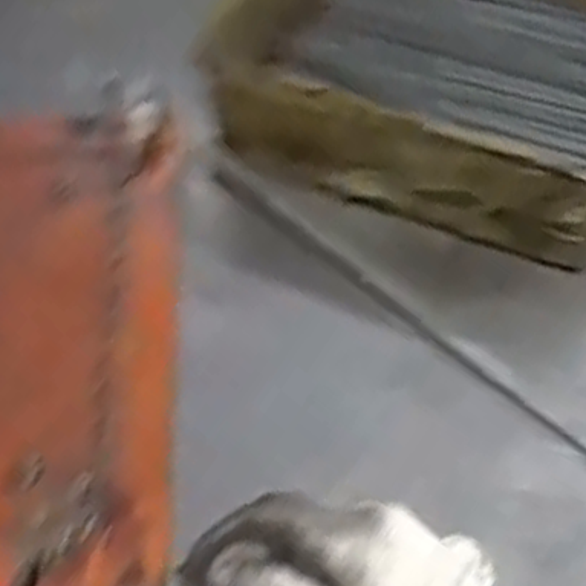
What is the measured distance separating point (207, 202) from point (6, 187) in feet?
0.352

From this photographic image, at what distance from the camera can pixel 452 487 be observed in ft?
1.655

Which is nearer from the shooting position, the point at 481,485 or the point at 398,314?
the point at 481,485

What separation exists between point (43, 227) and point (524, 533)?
298 mm

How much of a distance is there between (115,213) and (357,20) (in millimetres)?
182

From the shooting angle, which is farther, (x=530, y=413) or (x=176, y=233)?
(x=176, y=233)

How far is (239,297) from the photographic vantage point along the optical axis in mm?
573

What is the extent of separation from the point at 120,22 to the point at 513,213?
28.5 cm

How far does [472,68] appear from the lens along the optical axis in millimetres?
621

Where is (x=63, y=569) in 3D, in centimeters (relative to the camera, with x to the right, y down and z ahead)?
(-10.1, 12.2, 48.0)

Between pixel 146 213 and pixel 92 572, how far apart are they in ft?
0.687

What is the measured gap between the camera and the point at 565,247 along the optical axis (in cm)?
56.6

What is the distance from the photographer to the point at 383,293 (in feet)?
1.877

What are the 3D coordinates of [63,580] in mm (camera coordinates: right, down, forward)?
(-101, 126, 478)

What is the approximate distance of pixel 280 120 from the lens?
0.598 meters

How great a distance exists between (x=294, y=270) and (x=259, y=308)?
3.6 centimetres

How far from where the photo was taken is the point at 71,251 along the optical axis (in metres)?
0.591

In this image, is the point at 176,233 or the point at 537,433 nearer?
the point at 537,433

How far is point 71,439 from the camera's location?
51.9 cm

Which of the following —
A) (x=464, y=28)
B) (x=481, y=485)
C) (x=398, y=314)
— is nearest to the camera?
(x=481, y=485)

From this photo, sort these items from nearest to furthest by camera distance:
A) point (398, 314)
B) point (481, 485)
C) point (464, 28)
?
1. point (481, 485)
2. point (398, 314)
3. point (464, 28)

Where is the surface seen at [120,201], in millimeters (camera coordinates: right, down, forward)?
(-94, -49, 608)

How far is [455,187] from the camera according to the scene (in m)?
0.569
